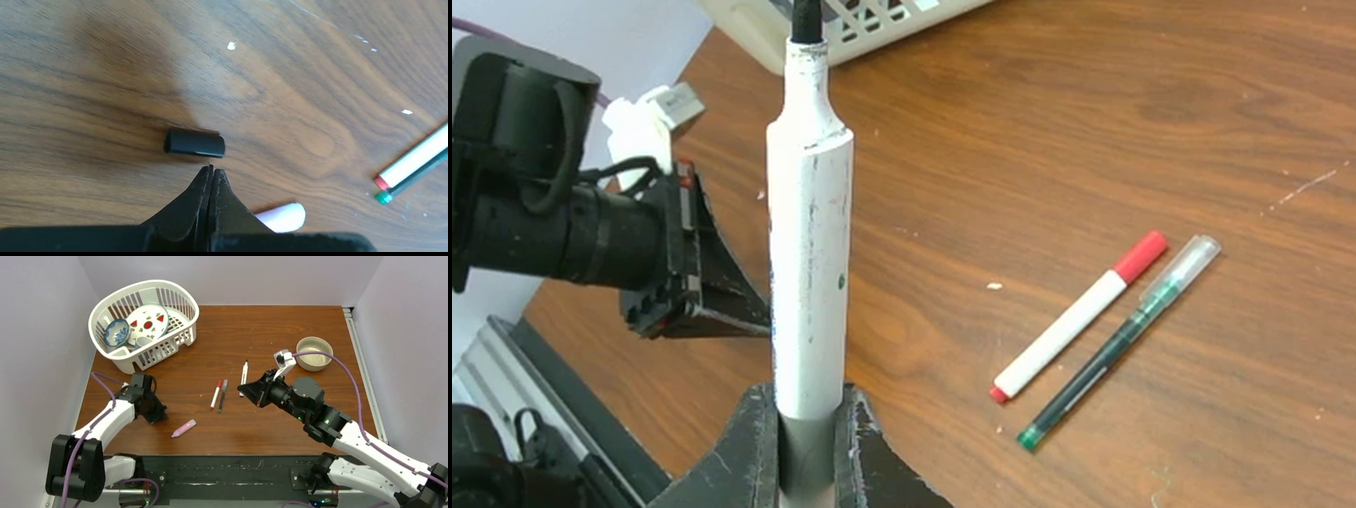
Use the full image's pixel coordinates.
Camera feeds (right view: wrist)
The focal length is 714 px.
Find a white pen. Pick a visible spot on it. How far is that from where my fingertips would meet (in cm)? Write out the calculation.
Where the fingertips would meet: pixel (808, 403), depth ≈ 14.9 cm
White pen: pixel (810, 252), depth ≈ 10.8 cm
Forward = object depth - fingertip depth = 10.8 - 14.9 = -4.1 cm
Right of the fingertips ≈ 0.1 cm
Down from the fingertips ≈ -2.8 cm
Straight-line distance = √(forward² + right² + down²) = √((-4.1)² + 0.1² + (-2.8)²) = 5.0 cm
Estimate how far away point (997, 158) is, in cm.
46.2
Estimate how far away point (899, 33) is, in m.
0.537
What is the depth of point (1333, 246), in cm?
33.0
